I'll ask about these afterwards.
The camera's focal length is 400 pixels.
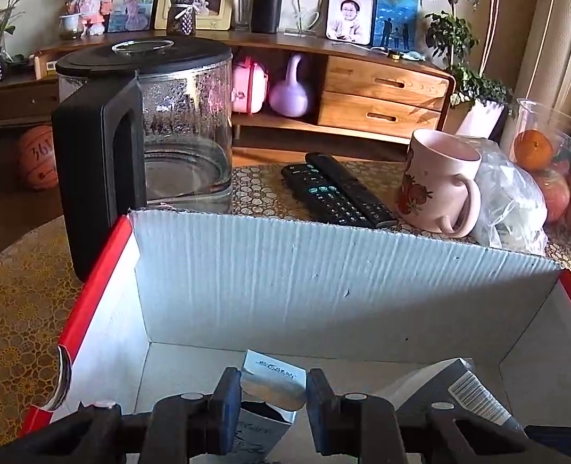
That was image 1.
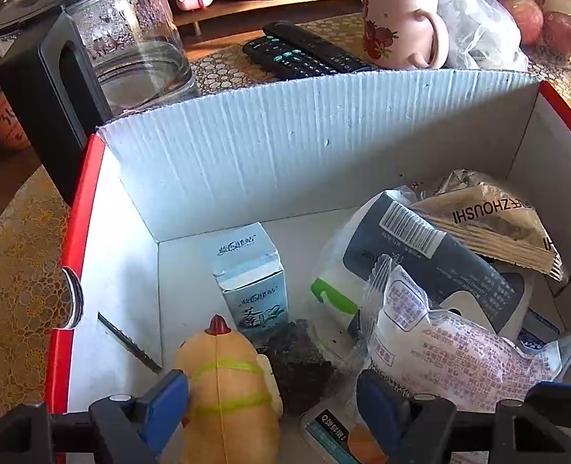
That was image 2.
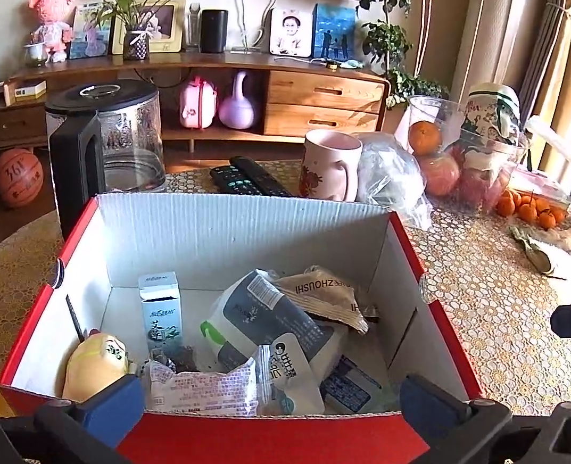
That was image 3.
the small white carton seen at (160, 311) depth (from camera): 1 foot
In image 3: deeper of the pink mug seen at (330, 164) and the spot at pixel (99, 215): the pink mug seen at (330, 164)
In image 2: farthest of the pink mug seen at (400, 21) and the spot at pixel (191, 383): the pink mug seen at (400, 21)
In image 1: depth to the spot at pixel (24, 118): 5 feet
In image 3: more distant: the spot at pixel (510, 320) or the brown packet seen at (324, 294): the spot at pixel (510, 320)
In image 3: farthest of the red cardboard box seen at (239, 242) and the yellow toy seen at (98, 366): the red cardboard box
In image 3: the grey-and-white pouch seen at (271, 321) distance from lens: 1 foot
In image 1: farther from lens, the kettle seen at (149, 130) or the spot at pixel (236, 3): the spot at pixel (236, 3)
